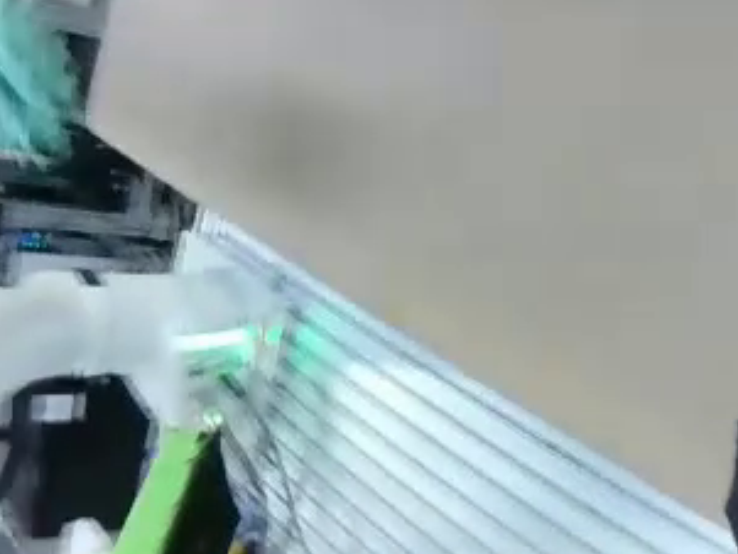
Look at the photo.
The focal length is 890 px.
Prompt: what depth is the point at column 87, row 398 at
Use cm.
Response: ~208.1 centimeters

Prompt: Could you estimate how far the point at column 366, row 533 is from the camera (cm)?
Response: ~86.6 centimeters

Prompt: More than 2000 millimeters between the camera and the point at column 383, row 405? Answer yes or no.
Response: no

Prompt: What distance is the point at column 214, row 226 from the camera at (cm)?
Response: ~108.9 centimeters

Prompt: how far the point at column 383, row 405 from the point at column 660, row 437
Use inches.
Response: ~16.0 inches

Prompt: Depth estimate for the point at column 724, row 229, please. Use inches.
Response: ~17.5 inches

